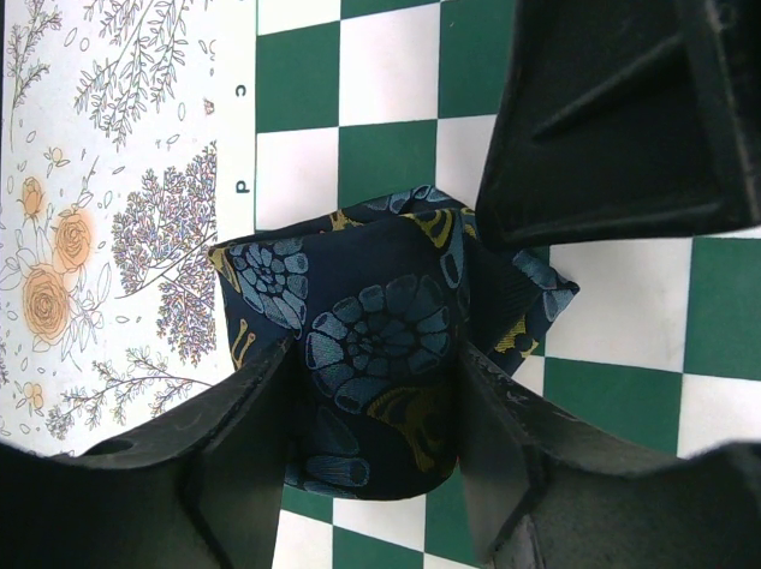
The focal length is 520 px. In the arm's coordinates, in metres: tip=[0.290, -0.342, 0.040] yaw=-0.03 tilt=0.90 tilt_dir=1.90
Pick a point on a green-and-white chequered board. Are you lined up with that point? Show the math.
Green-and-white chequered board: pixel (717, 346)
Going straight down, the gripper lands at: (373, 351)
Gap right in the image ≈ 0.089 m
Gap up in the image ≈ 0.003 m
Image right, in the arm's axes = (cos(yaw), sin(yaw)) = (cos(-0.03), sin(-0.03)) = (1.000, -0.030)
Image up, in the arm's axes = (-sin(yaw), cos(yaw)) = (0.030, 1.000)
Move = gap right × image right + gap up × image up = 0.089 × (1.000, -0.030) + 0.003 × (0.030, 1.000) = (0.089, 0.000) m
Target = tip + move = (0.290, -0.342) + (0.089, 0.000) = (0.379, -0.342) m
Length of the move = √(0.089² + 0.000²) = 0.089 m
Lined up (within 0.02 m)? 0.089 ≥ 0.02, so no
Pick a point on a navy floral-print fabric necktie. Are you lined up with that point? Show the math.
Navy floral-print fabric necktie: pixel (376, 281)
Going straight down, the gripper lands at: (373, 351)
Gap right in the image ≈ 0.014 m
Gap up in the image ≈ 0.021 m
Image right, in the arm's axes = (cos(yaw), sin(yaw)) = (cos(-0.03), sin(-0.03)) = (1.000, -0.030)
Image up, in the arm's axes = (-sin(yaw), cos(yaw)) = (0.030, 1.000)
Move = gap right × image right + gap up × image up = 0.014 × (1.000, -0.030) + 0.021 × (0.030, 1.000) = (0.015, 0.021) m
Target = tip + move = (0.290, -0.342) + (0.015, 0.021) = (0.305, -0.321) m
Length of the move = √(0.015² + 0.021²) = 0.026 m
Lined up (within 0.02 m)? 0.026 ≥ 0.02, so no
